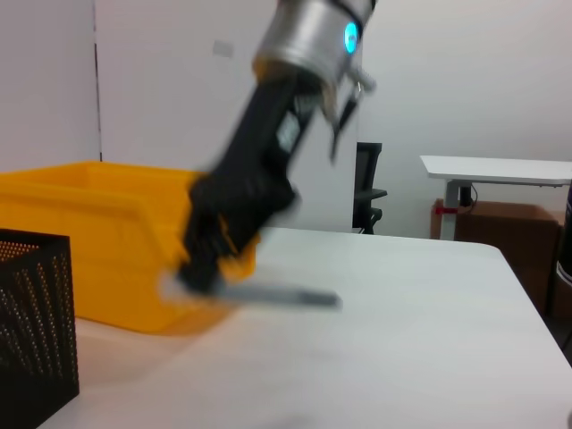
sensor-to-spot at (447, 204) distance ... 226.8 centimeters
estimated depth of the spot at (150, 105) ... 85.0 centimeters
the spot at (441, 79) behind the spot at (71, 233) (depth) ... 227.5 centimeters
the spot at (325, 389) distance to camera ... 38.0 centimeters
